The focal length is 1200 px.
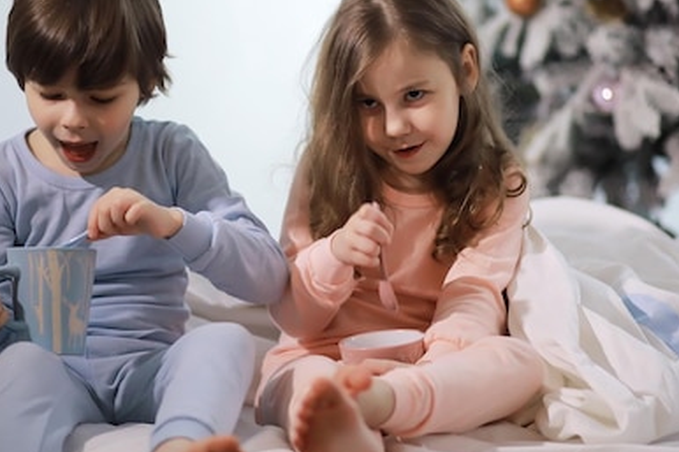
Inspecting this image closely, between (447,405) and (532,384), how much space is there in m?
0.16

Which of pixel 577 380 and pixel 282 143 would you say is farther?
pixel 282 143

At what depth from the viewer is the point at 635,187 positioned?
3.30 m

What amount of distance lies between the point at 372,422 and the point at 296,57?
262 centimetres

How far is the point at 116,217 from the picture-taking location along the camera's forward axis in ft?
4.36

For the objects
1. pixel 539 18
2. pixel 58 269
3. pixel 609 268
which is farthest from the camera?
pixel 539 18

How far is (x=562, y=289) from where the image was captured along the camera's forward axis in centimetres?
158

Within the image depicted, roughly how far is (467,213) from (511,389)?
0.30m

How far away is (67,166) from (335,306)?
1.28ft

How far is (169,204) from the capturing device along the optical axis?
1572mm

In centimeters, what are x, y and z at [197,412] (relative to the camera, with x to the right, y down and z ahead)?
(-15, 19, 124)

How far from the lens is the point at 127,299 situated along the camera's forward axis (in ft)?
5.00

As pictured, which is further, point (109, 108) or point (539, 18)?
point (539, 18)

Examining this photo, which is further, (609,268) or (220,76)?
(220,76)

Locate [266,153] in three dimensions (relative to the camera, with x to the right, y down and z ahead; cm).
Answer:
(-22, -22, 368)

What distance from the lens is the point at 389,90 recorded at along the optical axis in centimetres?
160

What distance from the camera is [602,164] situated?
332cm

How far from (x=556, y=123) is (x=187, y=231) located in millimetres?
1983

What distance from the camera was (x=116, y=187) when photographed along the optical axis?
148 centimetres

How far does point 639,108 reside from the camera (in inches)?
121

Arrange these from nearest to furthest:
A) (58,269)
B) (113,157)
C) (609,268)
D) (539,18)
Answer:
1. (58,269)
2. (113,157)
3. (609,268)
4. (539,18)

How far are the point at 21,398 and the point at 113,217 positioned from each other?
8.6 inches

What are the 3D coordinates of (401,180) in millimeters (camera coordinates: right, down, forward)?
(90, -66, 1727)
